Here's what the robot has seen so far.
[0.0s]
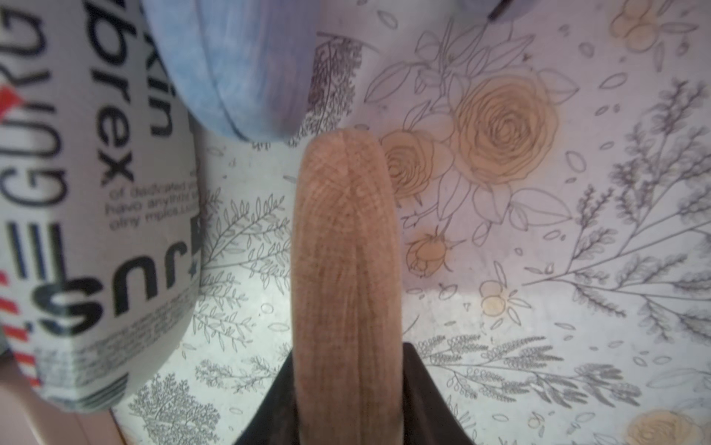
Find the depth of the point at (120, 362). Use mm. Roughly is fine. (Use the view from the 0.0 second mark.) 79
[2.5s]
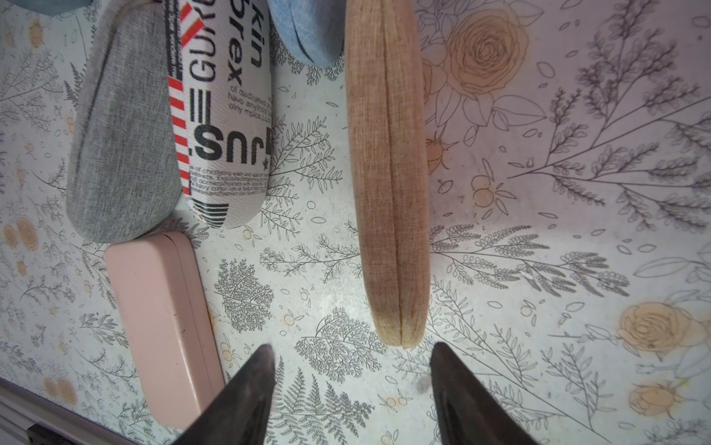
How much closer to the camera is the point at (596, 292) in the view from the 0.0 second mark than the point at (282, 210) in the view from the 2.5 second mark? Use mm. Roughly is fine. 73
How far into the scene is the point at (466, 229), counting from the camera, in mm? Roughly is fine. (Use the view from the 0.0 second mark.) 104
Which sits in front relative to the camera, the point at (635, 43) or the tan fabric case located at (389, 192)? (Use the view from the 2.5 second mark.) tan fabric case located at (389, 192)
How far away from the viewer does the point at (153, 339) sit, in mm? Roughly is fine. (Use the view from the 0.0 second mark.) 89
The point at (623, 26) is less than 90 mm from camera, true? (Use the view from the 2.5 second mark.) no
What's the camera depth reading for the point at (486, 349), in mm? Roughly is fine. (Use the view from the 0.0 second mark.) 115
